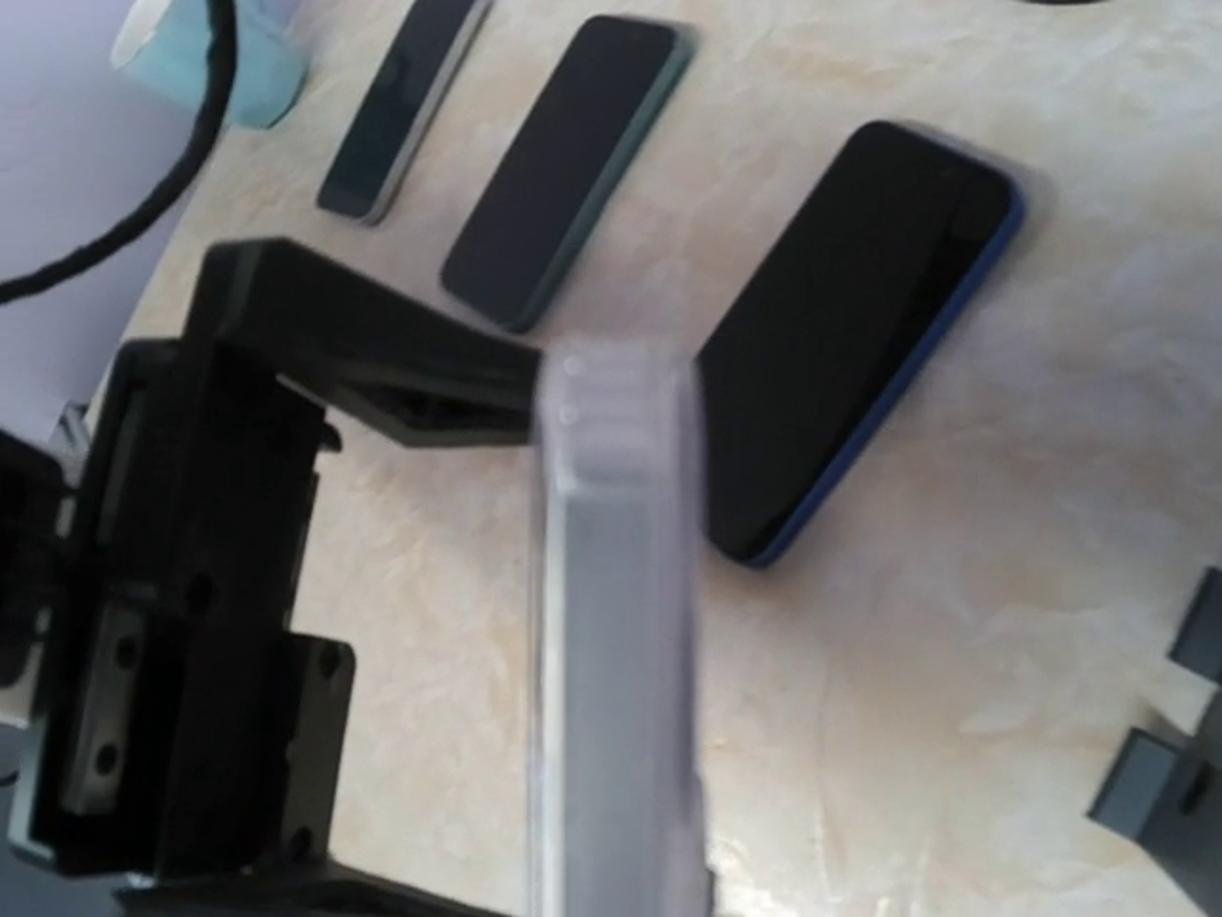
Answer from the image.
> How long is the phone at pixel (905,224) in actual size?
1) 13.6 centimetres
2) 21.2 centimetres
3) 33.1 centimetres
1) 13.6 centimetres
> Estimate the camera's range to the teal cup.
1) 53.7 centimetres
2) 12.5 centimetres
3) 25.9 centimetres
1) 53.7 centimetres
